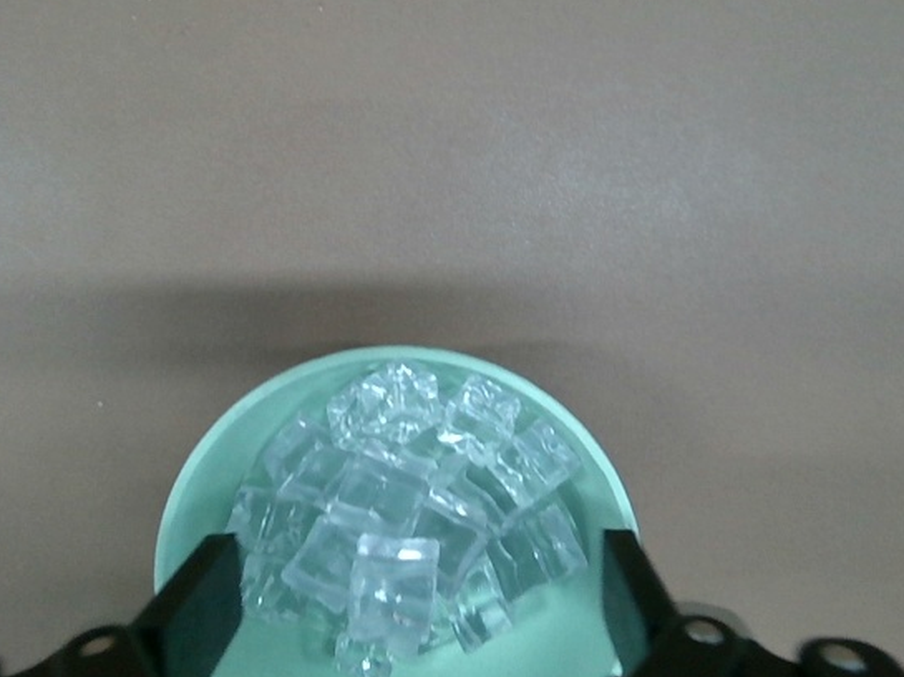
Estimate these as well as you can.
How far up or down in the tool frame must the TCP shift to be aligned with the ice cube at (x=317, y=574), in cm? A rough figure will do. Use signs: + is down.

3

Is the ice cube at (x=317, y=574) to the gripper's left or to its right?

left

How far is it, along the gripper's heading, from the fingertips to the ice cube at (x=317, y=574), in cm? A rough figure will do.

3

